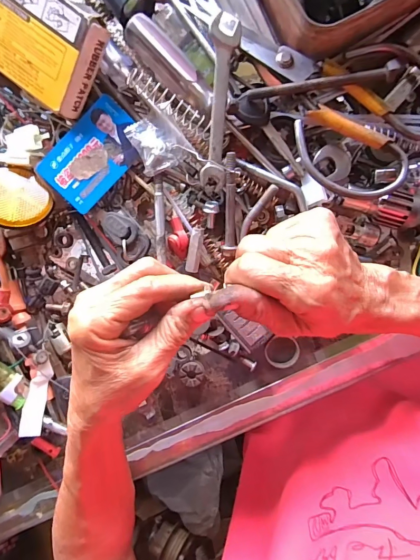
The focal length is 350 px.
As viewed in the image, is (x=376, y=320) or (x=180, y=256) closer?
(x=376, y=320)

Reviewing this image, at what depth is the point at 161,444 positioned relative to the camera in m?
0.332

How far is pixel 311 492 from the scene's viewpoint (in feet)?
1.052

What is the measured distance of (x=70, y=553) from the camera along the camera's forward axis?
28.5 cm

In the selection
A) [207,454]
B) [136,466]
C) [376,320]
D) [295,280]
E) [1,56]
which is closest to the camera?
[295,280]

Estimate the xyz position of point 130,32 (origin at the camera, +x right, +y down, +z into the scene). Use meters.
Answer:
(-0.061, -0.189, 0.267)

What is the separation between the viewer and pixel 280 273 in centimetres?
19.8

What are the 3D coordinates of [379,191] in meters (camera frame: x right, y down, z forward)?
(0.130, -0.068, 0.268)

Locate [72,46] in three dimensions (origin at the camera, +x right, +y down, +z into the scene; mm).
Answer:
(-100, -170, 254)

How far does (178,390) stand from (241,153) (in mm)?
221

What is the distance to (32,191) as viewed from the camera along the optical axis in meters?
0.293

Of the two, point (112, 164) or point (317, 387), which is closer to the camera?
point (112, 164)

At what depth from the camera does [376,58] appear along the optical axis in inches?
10.64

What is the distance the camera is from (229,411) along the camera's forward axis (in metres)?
0.329

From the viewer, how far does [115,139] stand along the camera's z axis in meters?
0.287

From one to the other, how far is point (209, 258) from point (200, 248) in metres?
0.013

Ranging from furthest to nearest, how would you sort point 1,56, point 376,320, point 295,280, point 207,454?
1. point 207,454
2. point 1,56
3. point 376,320
4. point 295,280

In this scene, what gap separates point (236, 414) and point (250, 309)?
16.6 cm

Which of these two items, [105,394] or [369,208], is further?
[369,208]

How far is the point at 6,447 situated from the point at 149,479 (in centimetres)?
92.5

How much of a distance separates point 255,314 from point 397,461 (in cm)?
19.2

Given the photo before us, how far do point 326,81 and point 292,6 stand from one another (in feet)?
0.178

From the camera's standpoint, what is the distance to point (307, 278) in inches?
7.69
